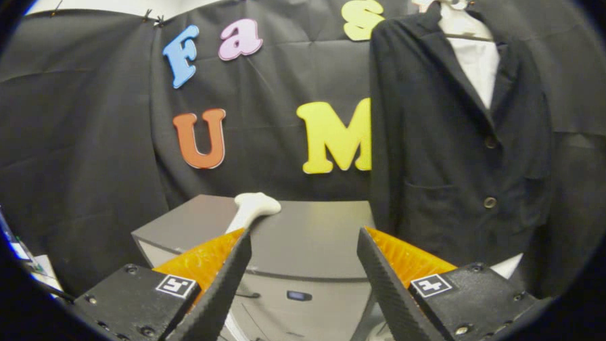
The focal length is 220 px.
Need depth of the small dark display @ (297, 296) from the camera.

12.2 in.

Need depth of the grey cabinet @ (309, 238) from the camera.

15.8 in.

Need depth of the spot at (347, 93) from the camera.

29.1 in.

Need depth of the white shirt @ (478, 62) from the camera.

10.1 in.

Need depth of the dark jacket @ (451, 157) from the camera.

11.9 in.

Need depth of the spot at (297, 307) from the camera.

12.6 in.

